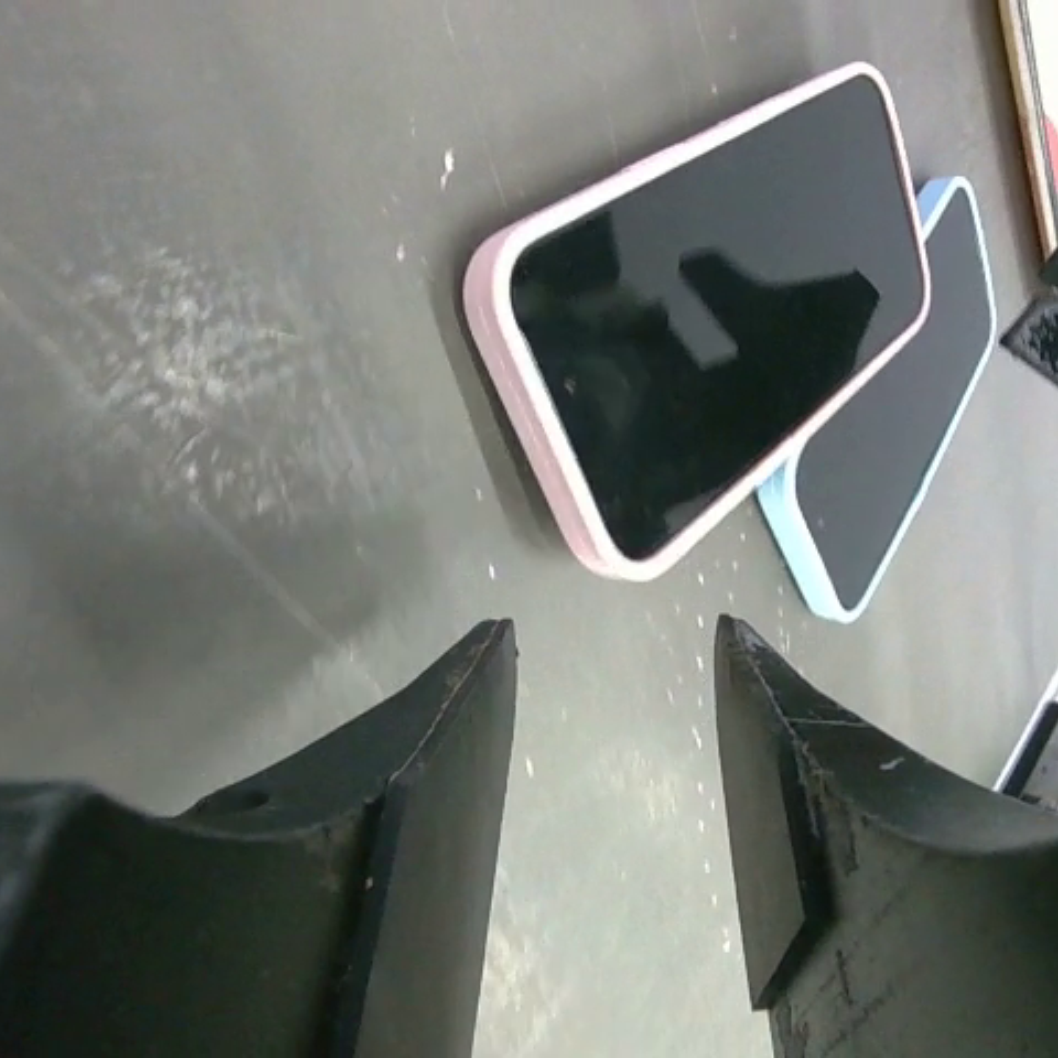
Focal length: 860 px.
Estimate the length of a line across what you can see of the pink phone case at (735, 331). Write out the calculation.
Actual span ≈ 7.8 cm
Endpoints: (651, 158), (792, 449)
Apparent span = sqrt((792 - 651)^2 + (449 - 158)^2) = 323 px
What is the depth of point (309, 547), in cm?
14.7
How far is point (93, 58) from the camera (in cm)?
11.3
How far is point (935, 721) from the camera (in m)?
0.384
